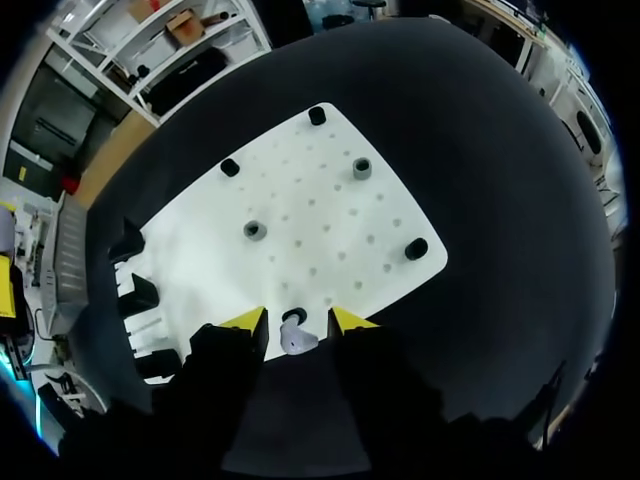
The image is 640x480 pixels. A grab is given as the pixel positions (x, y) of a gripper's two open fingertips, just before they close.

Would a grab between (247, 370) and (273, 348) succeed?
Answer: No

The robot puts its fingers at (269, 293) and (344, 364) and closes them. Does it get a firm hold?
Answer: Yes

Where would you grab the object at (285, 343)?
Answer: [[278, 345], [324, 307]]

